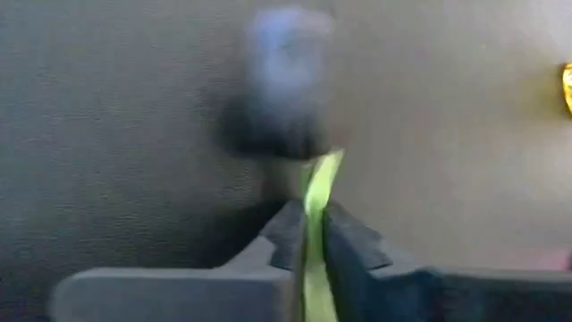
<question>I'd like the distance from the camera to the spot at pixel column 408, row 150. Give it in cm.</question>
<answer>13.8cm</answer>
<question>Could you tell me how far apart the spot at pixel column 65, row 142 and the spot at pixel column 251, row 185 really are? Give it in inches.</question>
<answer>2.1in</answer>
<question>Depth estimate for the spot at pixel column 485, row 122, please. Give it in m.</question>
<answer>0.175m</answer>
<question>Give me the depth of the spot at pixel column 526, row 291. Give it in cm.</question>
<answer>3.5cm</answer>
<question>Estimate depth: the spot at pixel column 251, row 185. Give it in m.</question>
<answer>0.098m</answer>
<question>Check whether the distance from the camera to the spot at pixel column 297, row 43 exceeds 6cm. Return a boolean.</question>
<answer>true</answer>
